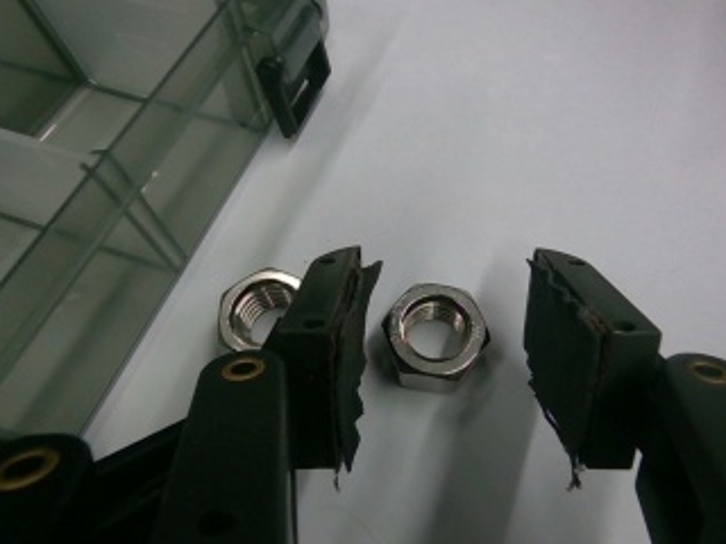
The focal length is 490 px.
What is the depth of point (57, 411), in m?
0.096
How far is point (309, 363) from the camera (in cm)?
6.9
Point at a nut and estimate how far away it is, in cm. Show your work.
Location: (429, 302)
Opposite edges: (422, 283), (452, 388)
Size in pixels = sqrt((452 - 422)**2 + (388 - 283)**2) = 109 px
True size ~ 2.3 cm
Depth = focal length * true size / size in pixels = 490 * 2.3 / 109 = 10.3 cm
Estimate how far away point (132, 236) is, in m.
0.101
